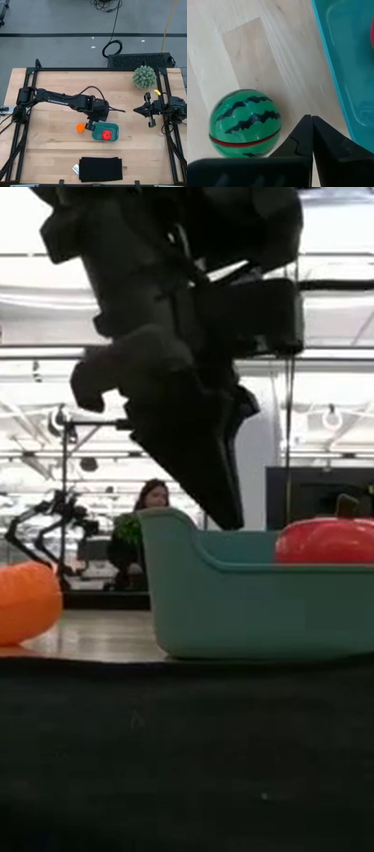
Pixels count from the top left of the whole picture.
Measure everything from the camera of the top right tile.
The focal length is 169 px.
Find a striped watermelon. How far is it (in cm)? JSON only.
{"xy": [245, 129], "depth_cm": 12.2}
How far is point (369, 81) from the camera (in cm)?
16.2
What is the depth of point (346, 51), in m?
0.165
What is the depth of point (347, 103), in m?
0.165
